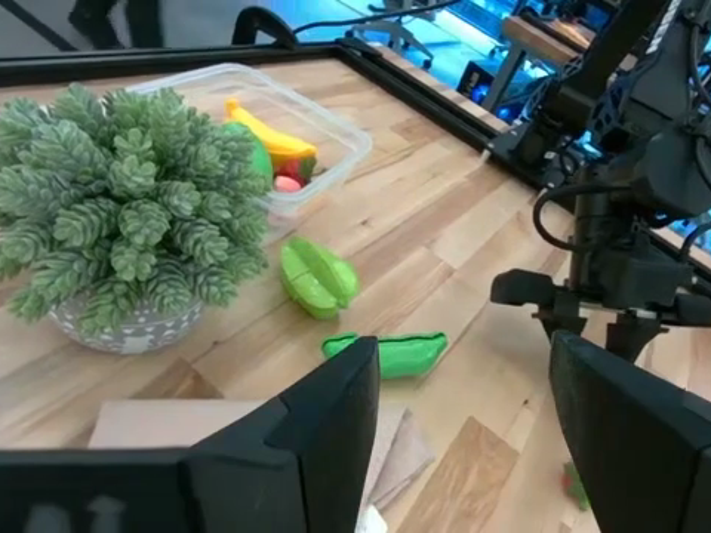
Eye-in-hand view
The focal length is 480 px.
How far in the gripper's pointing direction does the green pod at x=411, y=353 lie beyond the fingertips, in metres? 0.211 m.
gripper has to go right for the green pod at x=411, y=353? Nope.
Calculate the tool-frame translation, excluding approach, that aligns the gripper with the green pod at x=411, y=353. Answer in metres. 0.016 m left, 0.119 m down.
